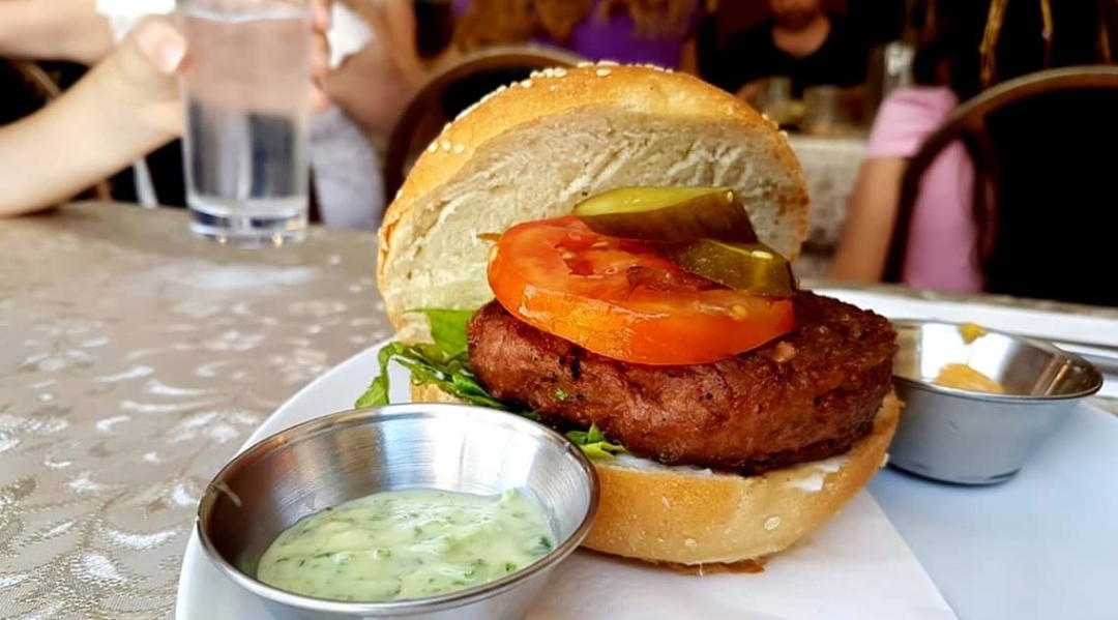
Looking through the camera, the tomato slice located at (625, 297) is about 28.5 cm away.
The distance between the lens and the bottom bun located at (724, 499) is 28.1 cm.
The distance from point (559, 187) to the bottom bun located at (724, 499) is 10.4 cm.
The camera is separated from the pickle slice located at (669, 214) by 30.0 cm.
